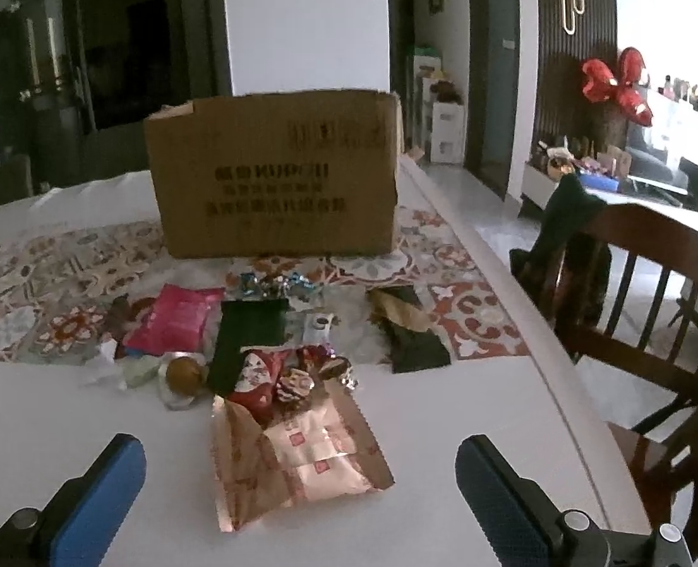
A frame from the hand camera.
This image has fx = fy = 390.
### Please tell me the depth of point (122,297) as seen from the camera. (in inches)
11.7 in.

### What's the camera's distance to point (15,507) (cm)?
13.6 cm.

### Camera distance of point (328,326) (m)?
0.280 m.

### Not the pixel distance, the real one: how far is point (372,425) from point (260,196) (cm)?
22.8 cm.

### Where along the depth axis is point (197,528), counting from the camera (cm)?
15.3 cm.

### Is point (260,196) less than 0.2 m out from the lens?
No.

